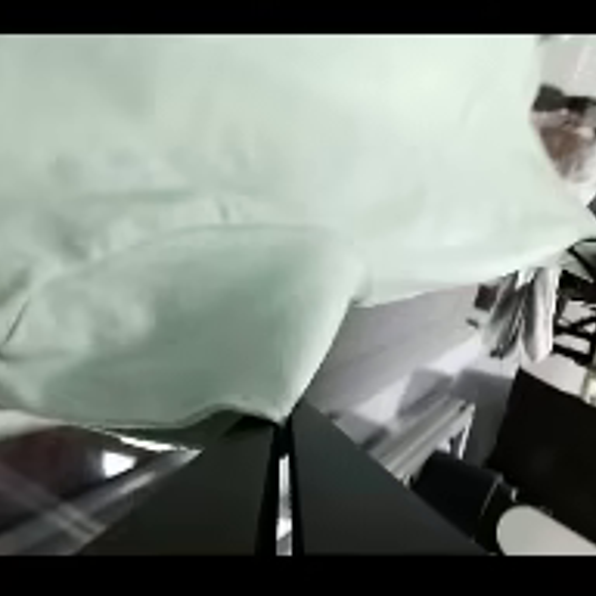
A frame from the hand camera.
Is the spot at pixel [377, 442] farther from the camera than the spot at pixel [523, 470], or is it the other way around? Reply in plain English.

It's the spot at pixel [523, 470].

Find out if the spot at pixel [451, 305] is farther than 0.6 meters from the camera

Yep

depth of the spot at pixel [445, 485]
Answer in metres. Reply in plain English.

About 0.742 meters.

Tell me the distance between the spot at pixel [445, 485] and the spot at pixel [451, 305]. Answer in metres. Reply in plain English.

Looks like 0.181 meters.

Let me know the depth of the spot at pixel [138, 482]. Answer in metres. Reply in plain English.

The depth is 0.343 meters.

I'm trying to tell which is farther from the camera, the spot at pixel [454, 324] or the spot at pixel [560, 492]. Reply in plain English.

The spot at pixel [560, 492] is farther.

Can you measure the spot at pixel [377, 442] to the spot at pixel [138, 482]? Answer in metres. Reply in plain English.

It comes to 0.359 meters.

